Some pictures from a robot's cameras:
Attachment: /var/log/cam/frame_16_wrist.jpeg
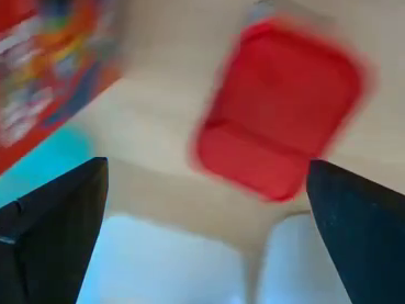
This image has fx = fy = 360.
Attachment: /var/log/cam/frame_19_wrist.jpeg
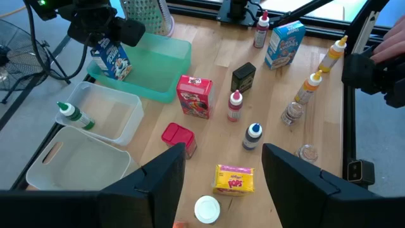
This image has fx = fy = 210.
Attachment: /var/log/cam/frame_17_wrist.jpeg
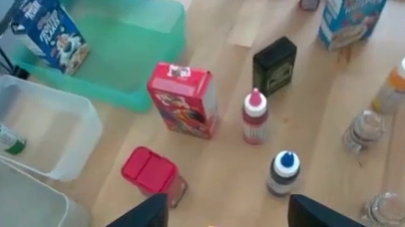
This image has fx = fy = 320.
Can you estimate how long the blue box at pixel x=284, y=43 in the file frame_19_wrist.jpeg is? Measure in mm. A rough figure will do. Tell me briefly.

I'd guess 134 millimetres.

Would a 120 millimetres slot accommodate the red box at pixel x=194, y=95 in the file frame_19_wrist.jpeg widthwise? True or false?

true

